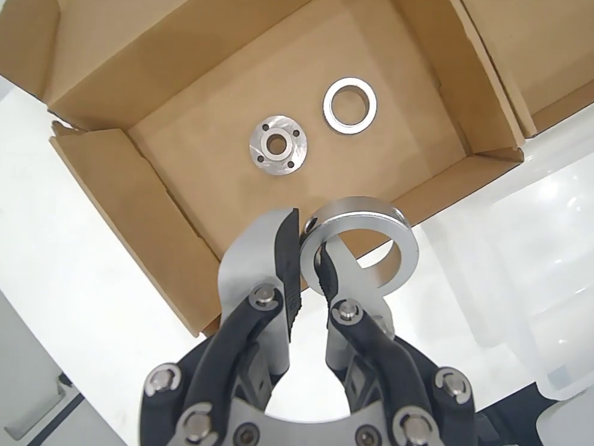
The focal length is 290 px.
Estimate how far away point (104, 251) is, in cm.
30.9
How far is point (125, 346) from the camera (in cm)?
33.0
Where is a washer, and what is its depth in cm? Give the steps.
Pixel: (344, 83)
Edge pixels: (350, 77), (350, 134)
Apparent size = 134 - 77 = 57 px
Physical size ≈ 5.1 cm
Distance from the camera = focal length × physical size / apparent size = 290 × 5.1 / 57 = 25.9 cm
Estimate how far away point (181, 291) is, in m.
0.26
